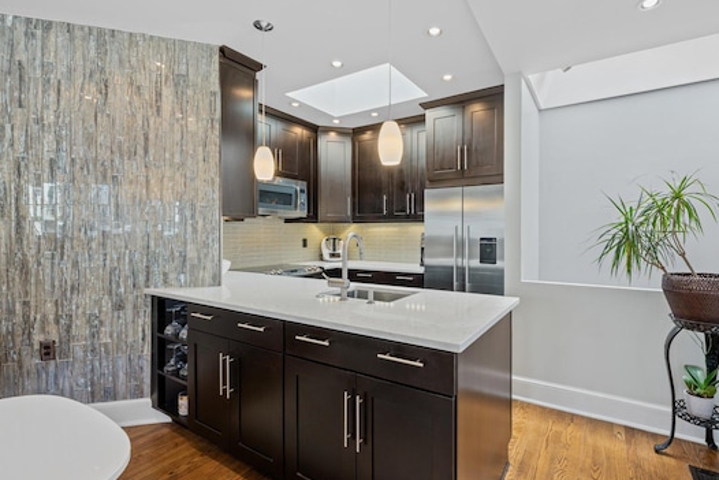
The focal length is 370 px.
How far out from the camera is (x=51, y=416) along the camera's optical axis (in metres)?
1.19

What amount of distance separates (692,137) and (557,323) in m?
1.93

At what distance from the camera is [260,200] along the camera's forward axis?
12.4 feet

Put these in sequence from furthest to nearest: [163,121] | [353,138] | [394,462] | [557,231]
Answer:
[353,138] → [557,231] → [163,121] → [394,462]

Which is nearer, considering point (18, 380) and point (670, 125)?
point (18, 380)

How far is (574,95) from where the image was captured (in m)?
3.32

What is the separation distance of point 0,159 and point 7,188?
0.56ft

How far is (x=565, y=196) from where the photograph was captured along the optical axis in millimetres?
3478

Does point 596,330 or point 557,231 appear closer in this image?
point 596,330

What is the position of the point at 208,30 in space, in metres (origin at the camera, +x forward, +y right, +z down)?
(2.49, -0.98, -1.37)

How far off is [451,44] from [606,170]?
1.93 metres

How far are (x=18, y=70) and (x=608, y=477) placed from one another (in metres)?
4.04

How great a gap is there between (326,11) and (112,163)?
1665 millimetres

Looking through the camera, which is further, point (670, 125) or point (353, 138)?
point (353, 138)

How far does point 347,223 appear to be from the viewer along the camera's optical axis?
4.93m

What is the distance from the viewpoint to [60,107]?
242 centimetres

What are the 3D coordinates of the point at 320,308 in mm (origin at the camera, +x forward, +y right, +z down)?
(1840, -183, 332)

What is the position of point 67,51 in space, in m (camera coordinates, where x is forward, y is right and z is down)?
(2.42, -1.80, -1.17)

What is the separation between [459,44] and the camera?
8.22 ft

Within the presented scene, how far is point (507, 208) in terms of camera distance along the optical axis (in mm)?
2845

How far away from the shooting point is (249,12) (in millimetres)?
2261

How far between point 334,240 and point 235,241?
4.61 feet

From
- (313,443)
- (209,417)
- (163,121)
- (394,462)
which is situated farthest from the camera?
(163,121)
